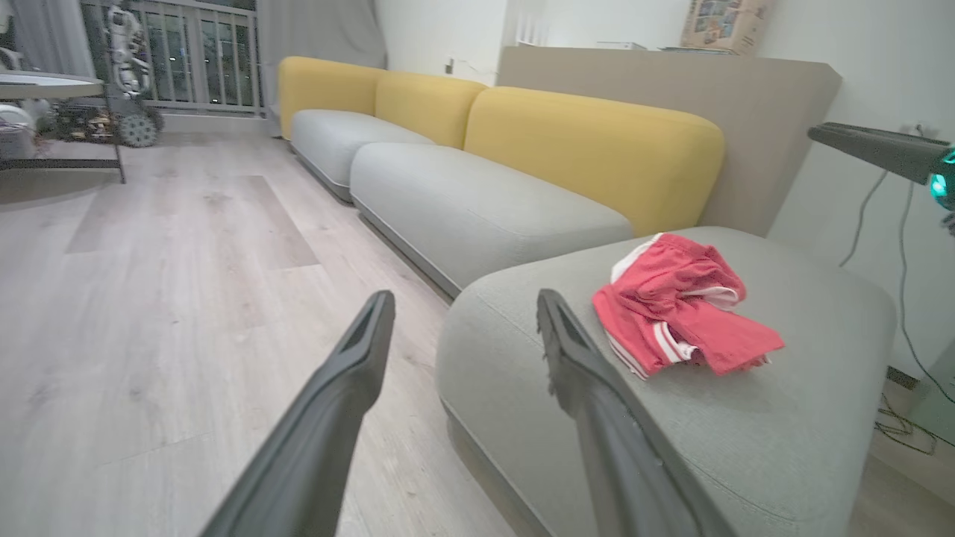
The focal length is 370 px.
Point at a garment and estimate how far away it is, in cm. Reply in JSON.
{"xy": [665, 304], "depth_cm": 45.0}
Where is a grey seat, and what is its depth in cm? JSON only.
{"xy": [767, 427], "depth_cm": 39.2}
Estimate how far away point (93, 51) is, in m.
2.433
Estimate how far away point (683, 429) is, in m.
0.392
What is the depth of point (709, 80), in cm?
121.4
